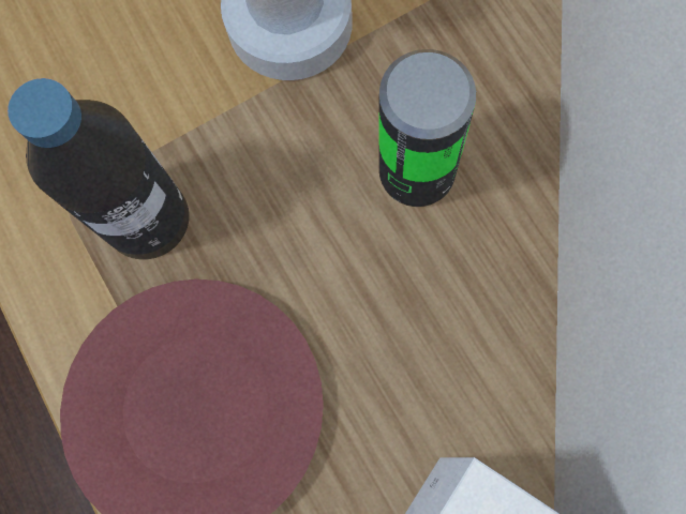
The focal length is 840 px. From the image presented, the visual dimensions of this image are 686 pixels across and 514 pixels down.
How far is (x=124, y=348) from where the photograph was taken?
55.4cm

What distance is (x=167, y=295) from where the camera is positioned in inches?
21.92

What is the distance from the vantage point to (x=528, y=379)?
54.8 cm

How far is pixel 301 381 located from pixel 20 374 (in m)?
1.077

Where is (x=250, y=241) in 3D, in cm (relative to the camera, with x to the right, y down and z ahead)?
(-6.3, -1.1, 57.8)

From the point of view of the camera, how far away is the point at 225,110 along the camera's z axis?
602 mm

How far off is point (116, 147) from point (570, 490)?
319 millimetres

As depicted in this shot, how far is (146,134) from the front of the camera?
23.62 inches

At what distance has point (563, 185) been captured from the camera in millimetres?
564

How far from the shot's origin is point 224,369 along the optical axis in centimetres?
55.4

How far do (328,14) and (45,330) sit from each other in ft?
0.935

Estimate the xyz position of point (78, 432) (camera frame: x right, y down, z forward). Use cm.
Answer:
(-16.6, 11.0, 53.9)

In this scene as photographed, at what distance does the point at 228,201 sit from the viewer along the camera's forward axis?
585mm

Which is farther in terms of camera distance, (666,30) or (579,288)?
(579,288)

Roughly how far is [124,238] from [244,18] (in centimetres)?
17.4

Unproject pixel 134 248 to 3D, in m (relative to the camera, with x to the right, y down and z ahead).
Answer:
(-0.134, -0.005, 0.548)

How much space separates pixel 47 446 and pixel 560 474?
113.5 cm

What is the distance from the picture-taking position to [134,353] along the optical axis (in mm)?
555
